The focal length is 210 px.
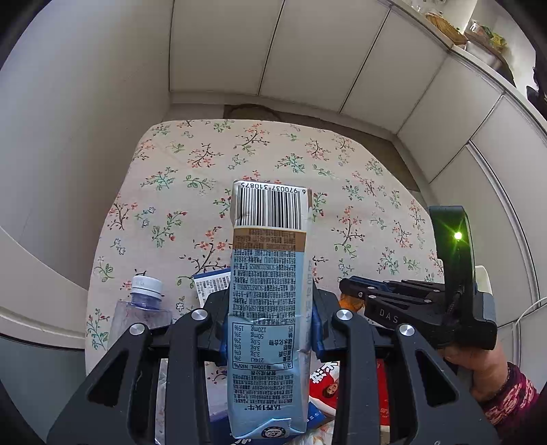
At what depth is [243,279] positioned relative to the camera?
79 mm

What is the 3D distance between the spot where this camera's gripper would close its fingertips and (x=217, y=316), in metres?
0.057

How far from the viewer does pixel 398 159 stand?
3.235 ft

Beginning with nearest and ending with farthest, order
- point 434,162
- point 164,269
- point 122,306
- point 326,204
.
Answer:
point 122,306, point 164,269, point 326,204, point 434,162

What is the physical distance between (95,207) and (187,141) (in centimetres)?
27.1

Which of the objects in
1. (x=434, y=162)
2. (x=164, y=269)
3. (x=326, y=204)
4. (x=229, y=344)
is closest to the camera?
(x=229, y=344)

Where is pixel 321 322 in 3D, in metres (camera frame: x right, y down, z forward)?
(0.019, 0.039, 0.076)

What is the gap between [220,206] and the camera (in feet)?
0.853

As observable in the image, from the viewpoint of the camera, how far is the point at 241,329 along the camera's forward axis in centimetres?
7.3

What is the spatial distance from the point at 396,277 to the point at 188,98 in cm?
100.3

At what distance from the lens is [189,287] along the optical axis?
0.207m

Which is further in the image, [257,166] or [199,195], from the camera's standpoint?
[257,166]

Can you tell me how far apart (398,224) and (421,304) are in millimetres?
249

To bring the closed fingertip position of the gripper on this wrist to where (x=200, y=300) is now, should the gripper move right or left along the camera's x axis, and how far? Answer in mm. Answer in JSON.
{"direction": "left", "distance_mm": 72}

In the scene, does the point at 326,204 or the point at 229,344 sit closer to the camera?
the point at 229,344

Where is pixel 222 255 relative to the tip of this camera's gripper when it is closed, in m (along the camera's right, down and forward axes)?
(-0.058, 0.002, 0.103)

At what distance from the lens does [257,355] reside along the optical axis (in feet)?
0.232

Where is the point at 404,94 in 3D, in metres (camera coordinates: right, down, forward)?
(0.660, -0.650, 0.761)

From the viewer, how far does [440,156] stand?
2.350 ft

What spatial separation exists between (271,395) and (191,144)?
1.122 feet

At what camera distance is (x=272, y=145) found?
33.9cm

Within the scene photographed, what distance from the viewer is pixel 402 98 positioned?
0.782 metres

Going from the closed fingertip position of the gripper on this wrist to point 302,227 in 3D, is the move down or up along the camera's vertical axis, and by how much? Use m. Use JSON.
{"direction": "up", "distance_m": 0.033}

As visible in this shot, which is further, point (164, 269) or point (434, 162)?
point (434, 162)

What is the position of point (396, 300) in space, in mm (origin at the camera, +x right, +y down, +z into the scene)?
(100, 63, 144)

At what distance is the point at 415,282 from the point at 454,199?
0.798 m

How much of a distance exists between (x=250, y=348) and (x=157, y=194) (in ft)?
0.808
